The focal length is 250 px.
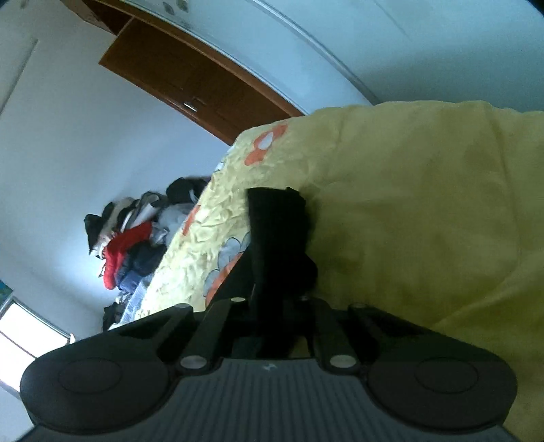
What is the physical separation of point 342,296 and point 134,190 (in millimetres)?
2536

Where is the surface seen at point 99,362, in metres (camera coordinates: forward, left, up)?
(0.047, 0.044, -0.034)

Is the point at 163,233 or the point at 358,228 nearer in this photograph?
the point at 358,228

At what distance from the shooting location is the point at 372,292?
0.10 meters

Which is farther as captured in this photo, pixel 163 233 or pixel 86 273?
pixel 86 273

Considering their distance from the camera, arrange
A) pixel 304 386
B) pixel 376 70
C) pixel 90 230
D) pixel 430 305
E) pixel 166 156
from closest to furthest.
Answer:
pixel 304 386, pixel 430 305, pixel 376 70, pixel 90 230, pixel 166 156

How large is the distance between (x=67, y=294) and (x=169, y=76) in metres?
2.80

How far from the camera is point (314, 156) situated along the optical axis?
0.21 meters

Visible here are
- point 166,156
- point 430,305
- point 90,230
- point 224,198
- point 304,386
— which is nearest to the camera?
point 304,386

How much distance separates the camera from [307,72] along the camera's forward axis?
800mm

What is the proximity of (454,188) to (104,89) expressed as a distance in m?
2.74

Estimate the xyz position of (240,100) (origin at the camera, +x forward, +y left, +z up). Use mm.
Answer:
(2086, 287, 1162)

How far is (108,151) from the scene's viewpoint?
6.592 ft

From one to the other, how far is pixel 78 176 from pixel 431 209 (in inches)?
111.03

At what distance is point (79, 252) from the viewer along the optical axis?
2.25 m

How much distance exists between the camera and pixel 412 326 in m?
0.07

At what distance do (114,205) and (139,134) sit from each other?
2.389 ft

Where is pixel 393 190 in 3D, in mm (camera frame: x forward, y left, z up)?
(119, -62, 20)

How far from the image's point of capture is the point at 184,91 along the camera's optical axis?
194.9 cm

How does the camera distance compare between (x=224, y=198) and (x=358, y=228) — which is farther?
(x=224, y=198)

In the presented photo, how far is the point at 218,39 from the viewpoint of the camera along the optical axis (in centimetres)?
93.9

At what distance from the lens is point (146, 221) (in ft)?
6.54

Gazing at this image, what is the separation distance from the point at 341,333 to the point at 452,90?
1.816 feet
